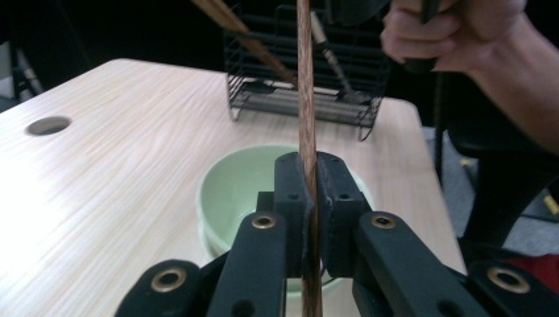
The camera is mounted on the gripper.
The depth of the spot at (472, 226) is 47.5 centimeters.
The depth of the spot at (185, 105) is 45.6 centimeters.
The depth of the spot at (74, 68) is 127.1 centimeters.
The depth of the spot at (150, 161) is 34.1 centimeters.
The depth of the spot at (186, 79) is 53.0 centimeters.
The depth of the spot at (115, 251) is 24.6 centimeters.
